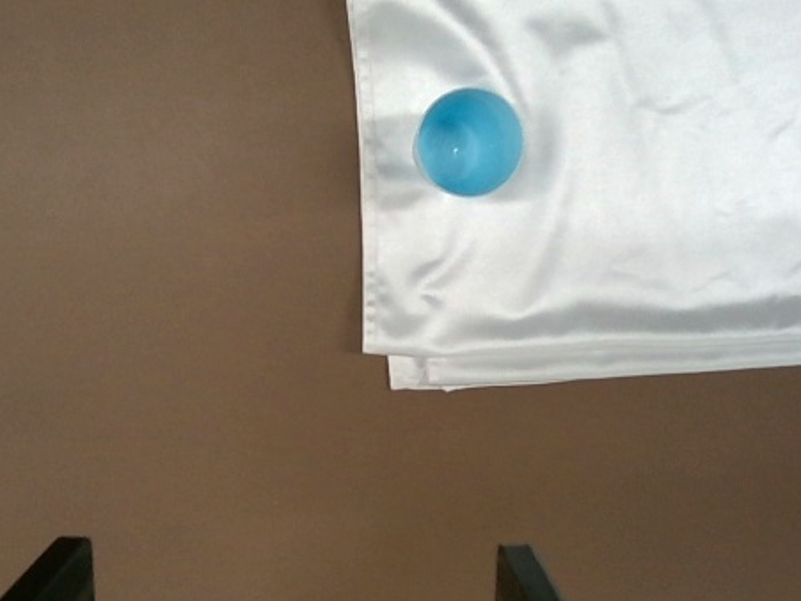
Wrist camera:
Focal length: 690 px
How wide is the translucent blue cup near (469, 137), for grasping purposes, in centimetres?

7.3 centimetres.

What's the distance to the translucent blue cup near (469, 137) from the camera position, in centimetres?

46.5 centimetres.

